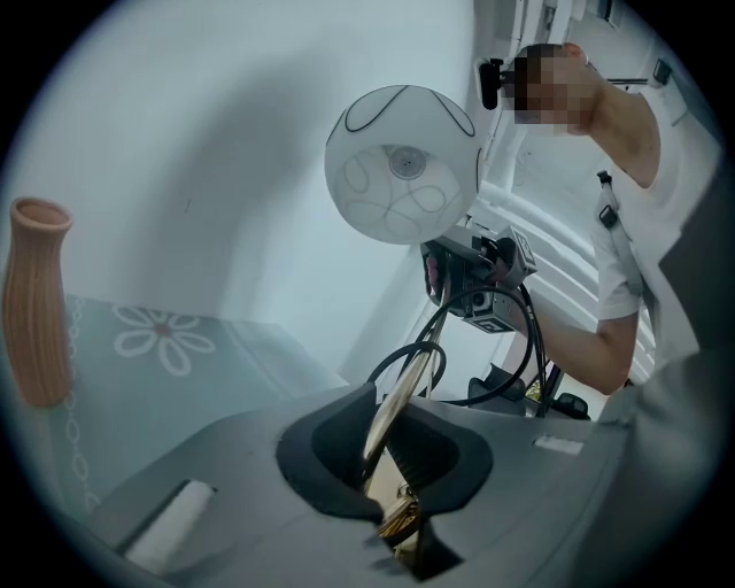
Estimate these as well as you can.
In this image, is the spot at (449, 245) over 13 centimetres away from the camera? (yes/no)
yes

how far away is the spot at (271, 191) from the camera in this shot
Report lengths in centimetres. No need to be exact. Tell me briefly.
27 centimetres, roughly.

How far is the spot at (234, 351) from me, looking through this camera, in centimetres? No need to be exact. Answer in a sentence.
It's about 25 centimetres away.

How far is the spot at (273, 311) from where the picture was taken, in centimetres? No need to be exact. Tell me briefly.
Roughly 43 centimetres.

